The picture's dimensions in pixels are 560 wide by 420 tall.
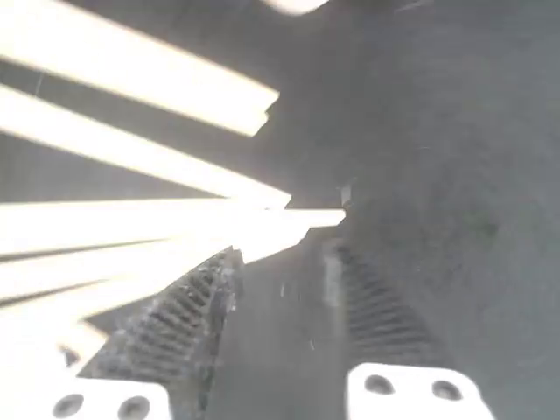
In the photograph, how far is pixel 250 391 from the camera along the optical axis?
20.7 centimetres

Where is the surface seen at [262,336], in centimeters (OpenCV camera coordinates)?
(-1.3, 6.4, 20.1)

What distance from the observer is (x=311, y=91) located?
184 millimetres

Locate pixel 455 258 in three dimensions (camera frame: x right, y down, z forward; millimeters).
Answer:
(91, 26, 214)

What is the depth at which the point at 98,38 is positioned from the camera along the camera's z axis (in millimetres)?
163

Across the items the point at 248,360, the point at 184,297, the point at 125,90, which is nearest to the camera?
the point at 184,297

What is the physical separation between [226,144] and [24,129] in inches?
3.27

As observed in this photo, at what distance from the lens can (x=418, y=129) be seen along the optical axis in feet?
0.646

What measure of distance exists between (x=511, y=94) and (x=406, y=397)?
186mm

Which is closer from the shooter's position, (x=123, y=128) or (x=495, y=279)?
(x=123, y=128)

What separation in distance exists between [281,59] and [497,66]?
0.111 m

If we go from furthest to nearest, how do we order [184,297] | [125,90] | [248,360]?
[248,360] > [125,90] > [184,297]

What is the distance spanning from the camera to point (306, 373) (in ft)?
0.692

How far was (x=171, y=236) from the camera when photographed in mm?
184

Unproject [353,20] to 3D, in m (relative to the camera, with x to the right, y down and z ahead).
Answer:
(0.030, -0.087, 0.182)

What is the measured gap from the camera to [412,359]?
0.084 meters

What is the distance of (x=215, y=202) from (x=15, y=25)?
10.7 cm

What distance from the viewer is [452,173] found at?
0.672ft

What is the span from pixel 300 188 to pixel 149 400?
0.429 feet

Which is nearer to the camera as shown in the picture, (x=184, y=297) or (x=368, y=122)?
(x=184, y=297)

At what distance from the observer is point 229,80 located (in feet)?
0.577

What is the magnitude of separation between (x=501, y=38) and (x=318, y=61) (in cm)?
9.5
